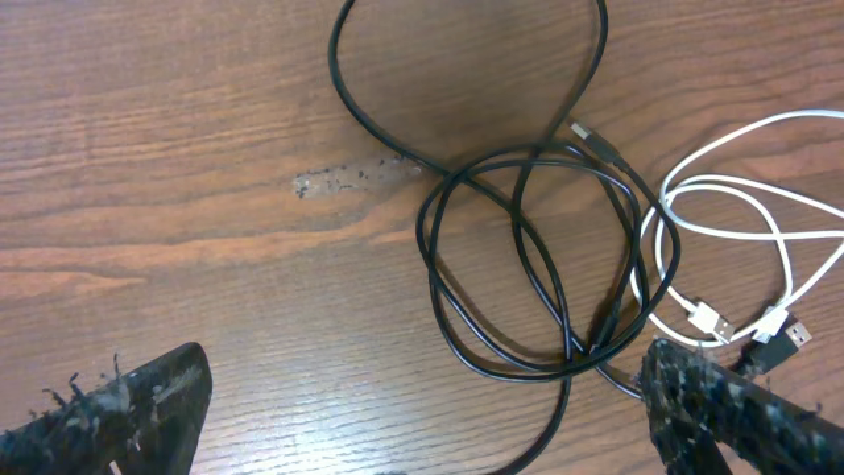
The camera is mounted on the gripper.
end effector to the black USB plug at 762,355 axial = 13.0 cm.
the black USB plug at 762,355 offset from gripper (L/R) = Right 20.5 cm.
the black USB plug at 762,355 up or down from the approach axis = Down.
